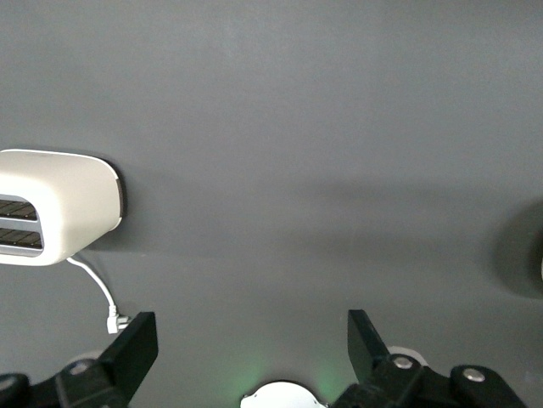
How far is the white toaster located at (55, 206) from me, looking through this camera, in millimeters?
413

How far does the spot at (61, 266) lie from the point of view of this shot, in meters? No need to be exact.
0.64

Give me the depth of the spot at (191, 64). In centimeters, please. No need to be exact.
49

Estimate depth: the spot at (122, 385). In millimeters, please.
119

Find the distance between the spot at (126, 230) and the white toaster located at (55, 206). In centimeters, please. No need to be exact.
19

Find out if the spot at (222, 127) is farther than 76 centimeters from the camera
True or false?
False.

